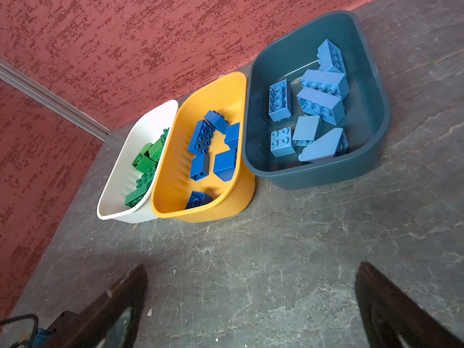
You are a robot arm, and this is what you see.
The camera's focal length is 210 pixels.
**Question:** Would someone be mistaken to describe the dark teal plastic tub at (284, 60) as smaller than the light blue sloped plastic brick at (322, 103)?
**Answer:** yes

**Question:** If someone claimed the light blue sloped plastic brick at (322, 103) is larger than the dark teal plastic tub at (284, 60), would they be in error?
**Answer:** yes

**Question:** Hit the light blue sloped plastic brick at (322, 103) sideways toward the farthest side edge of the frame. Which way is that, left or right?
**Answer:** left

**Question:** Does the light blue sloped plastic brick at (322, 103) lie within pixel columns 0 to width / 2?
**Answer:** no

